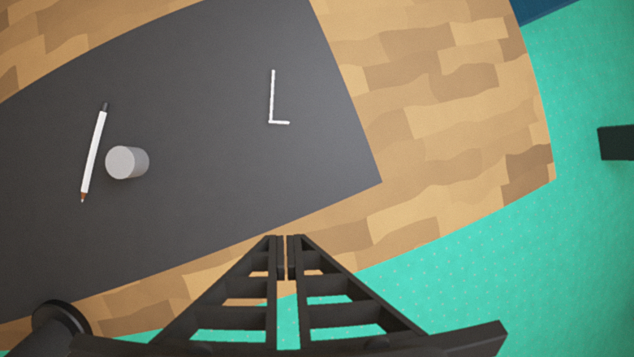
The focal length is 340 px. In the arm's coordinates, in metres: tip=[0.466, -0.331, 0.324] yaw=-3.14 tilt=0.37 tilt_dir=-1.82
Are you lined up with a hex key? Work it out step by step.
Hex key: at (272, 102)
Going straight down, the gripper lands at: (260, 184)
Gap right in the image ≈ 0.014 m
Gap up in the image ≈ 0.087 m
Image right, in the arm's axes = (cos(yaw), sin(yaw)) = (cos(-3.14), sin(-3.14)) = (-1.000, -0.002)
Image up, in the arm's axes = (-sin(yaw), cos(yaw)) = (0.002, -1.000)
Move = gap right * image right + gap up * image up = 0.014 * (-1.000, -0.002) + 0.087 * (0.002, -1.000) = (-0.014, -0.087) m
New position = tip + move = (0.466, -0.331) + (-0.014, -0.087) = (0.452, -0.418) m
Distance to move = sqrt((-0.014)^2 + (-0.087)^2) = 0.088 m
Lined up (within 0.02 m)? 0.088 >= 0.02, so no
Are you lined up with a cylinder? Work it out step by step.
Cylinder: at (127, 162)
Going straight down, the gripper lands at: (260, 184)
Gap right in the image ≈ -0.131 m
Gap up in the image ≈ 0.027 m
Image right, in the arm's axes = (cos(yaw), sin(yaw)) = (cos(-3.14), sin(-3.14)) = (-1.000, -0.002)
Image up, in the arm's axes = (-sin(yaw), cos(yaw)) = (0.002, -1.000)
Move = gap right * image right + gap up * image up = -0.131 * (-1.000, -0.002) + 0.027 * (0.002, -1.000) = (0.131, -0.027) m
New position = tip + move = (0.466, -0.331) + (0.131, -0.027) = (0.597, -0.358) m
Distance to move = sqrt(0.131^2 + (-0.027)^2) = 0.134 m
Lined up (within 0.02 m)? 0.134 >= 0.02, so no
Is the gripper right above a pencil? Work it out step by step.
Pencil: at (93, 149)
Going straight down, the gripper lands at: (260, 184)
Gap right in the image ≈ -0.189 m
Gap up in the image ≈ 0.043 m
Image right, in the arm's axes = (cos(yaw), sin(yaw)) = (cos(-3.14), sin(-3.14)) = (-1.000, -0.002)
Image up, in the arm's axes = (-sin(yaw), cos(yaw)) = (0.002, -1.000)
Move = gap right * image right + gap up * image up = -0.189 * (-1.000, -0.002) + 0.043 * (0.002, -1.000) = (0.189, -0.043) m
New position = tip + move = (0.466, -0.331) + (0.189, -0.043) = (0.655, -0.374) m
Distance to move = sqrt(0.189^2 + (-0.043)^2) = 0.194 m
Lined up (within 0.02 m)? 0.194 >= 0.02, so no
